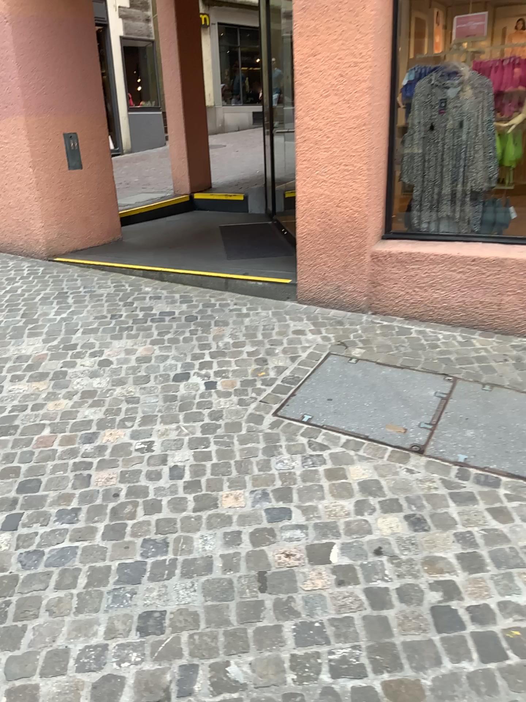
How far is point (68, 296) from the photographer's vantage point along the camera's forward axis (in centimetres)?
427

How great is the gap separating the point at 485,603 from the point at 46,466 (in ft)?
5.72

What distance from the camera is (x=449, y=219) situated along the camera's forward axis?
12.8 feet

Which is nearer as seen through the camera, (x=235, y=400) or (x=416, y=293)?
(x=235, y=400)

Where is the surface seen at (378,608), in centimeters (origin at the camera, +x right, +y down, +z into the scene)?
(35, 80, 176)

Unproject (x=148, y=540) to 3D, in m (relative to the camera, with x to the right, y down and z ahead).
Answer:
(-0.40, 0.70, 2.06)

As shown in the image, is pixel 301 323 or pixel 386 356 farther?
pixel 301 323

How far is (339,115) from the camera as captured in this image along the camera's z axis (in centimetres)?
351

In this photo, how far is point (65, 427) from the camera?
2713 millimetres

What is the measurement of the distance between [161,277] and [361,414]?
236 centimetres

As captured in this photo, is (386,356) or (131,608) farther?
(386,356)

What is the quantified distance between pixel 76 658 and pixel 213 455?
998 mm

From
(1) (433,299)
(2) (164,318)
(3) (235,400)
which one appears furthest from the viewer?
(2) (164,318)

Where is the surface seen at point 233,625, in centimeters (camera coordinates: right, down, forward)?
(-9, 83, 172)

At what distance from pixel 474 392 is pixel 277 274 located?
1.88 metres

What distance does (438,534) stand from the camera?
2.03 m

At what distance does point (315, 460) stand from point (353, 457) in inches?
6.4

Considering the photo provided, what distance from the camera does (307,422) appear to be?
106 inches

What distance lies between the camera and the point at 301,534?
2.06 metres

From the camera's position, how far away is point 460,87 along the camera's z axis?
12.0ft

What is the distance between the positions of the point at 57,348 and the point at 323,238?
5.86 ft

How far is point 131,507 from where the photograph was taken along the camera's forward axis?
2.22 m

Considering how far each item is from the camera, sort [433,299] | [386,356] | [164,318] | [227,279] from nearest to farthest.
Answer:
[386,356] < [433,299] < [164,318] < [227,279]
